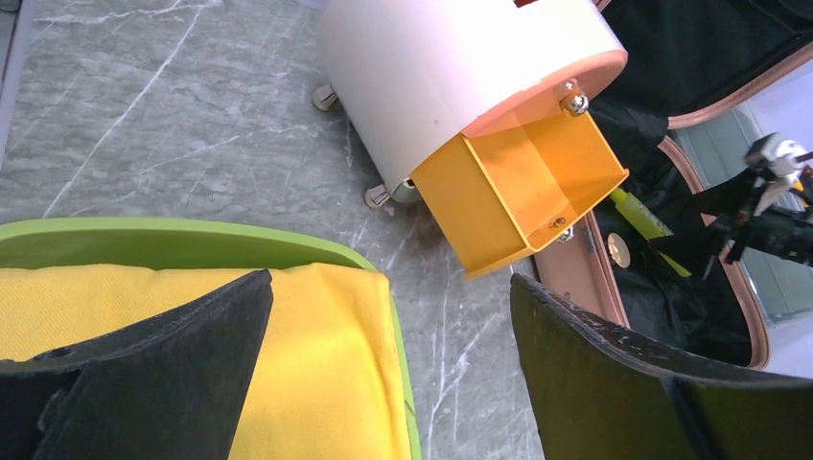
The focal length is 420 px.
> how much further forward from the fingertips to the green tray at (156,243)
7.6 cm
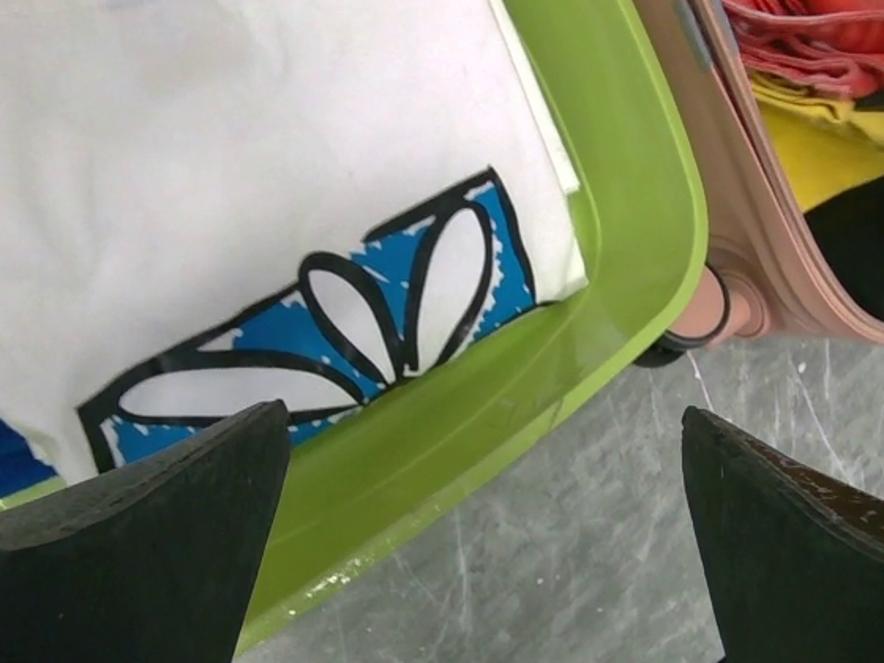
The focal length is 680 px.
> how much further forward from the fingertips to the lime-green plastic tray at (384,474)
6.1 cm
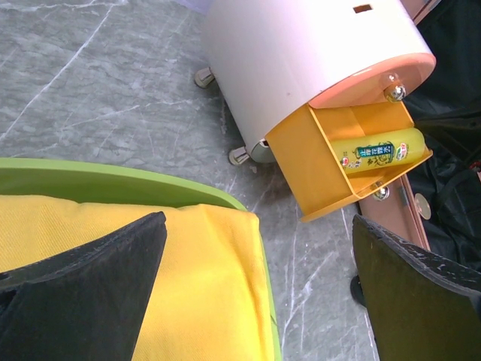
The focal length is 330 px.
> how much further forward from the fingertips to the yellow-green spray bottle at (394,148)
20.9 cm
